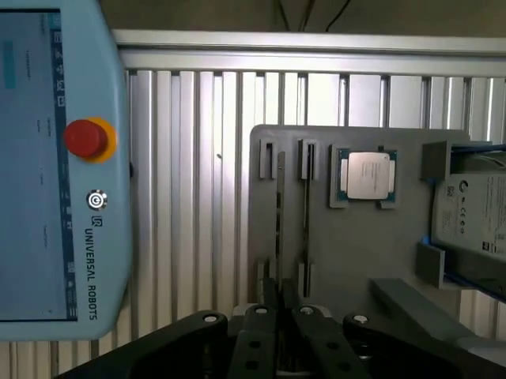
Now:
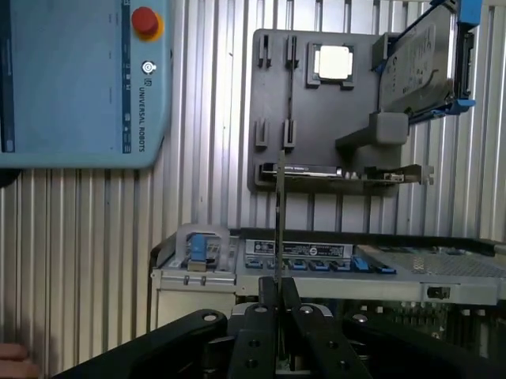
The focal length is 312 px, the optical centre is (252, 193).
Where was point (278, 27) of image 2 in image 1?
[286, 118]
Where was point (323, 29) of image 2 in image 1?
[351, 119]
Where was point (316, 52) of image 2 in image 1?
[342, 161]
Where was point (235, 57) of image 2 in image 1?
[225, 160]
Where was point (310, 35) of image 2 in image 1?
[332, 133]
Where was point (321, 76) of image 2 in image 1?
[350, 196]
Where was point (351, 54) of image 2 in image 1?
[393, 163]
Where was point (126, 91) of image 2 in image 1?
[68, 230]
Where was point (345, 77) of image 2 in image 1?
[385, 197]
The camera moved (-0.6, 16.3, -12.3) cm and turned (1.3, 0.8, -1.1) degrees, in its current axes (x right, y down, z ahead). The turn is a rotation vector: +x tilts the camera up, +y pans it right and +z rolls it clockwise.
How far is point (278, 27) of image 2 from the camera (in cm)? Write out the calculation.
Match in image 1: (286, 118)
Lens distortion: small
Without the rotation = (286, 118) rotated by (-1.3, -0.8, 1.1) degrees = (283, 126)
Parallax in y = 126 - 27 = 99 px
Pixels from centre = 126 - 193 = -67 px
Depth = (focal length * move down - pixels from centre * move ahead) / parallax = (312 * 16.3 - (-67) * (-12.3)) / 99 = (5085.6 - 824.1) / 99 = 4261.5 / 99 = 43.0 cm
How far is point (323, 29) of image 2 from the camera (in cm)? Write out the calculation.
Match in image 1: (351, 119)
Lens distortion: small
Without the rotation = (351, 119) rotated by (-1.3, -0.8, 1.1) degrees = (347, 129)
Parallax in y = 129 - 29 = 100 px
Pixels from centre = 129 - 193 = -64 px
Depth = (focal length * move down - pixels from centre * move ahead) / parallax = (312 * 16.3 - (-64) * (-12.3)) / 100 = (5085.6 - 787.2) / 100 = 4298.4 / 100 = 43.0 cm
